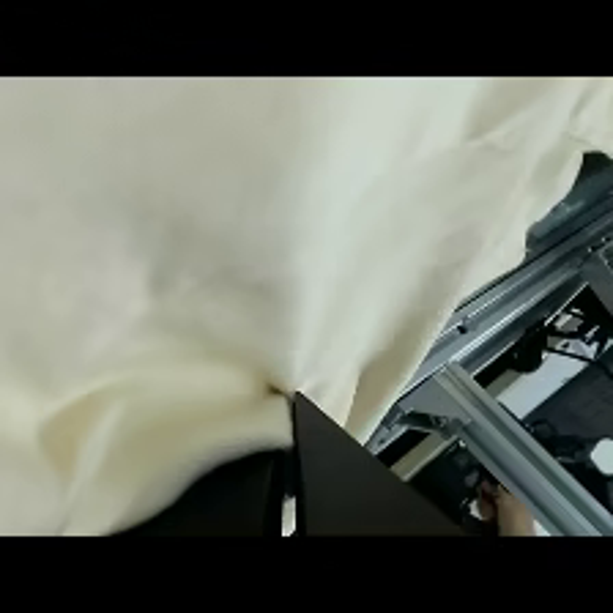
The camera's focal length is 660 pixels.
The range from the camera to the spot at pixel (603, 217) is 46 cm.
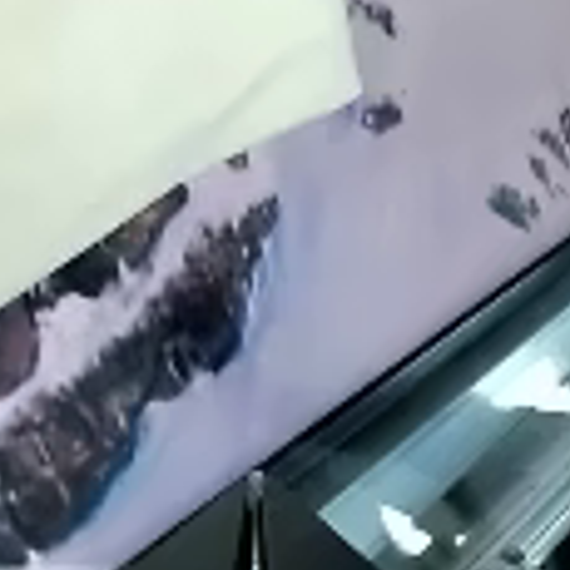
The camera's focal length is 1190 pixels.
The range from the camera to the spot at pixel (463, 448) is 66 cm.
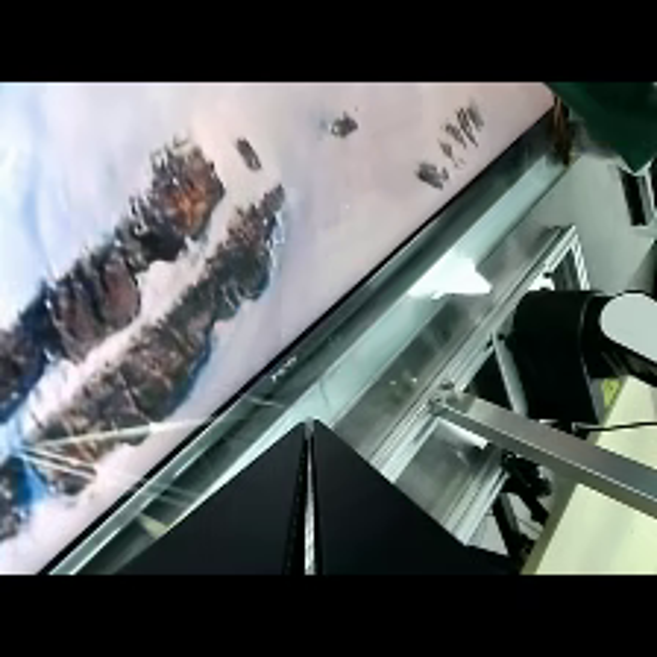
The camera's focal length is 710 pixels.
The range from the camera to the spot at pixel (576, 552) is 80 cm.
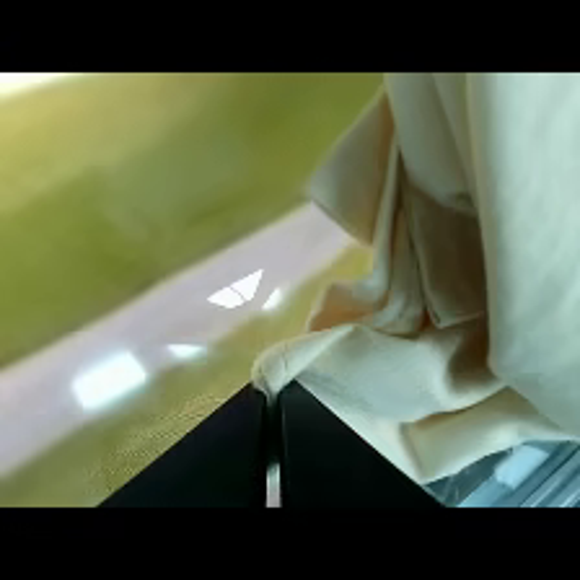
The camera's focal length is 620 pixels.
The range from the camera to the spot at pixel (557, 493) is 45 cm.
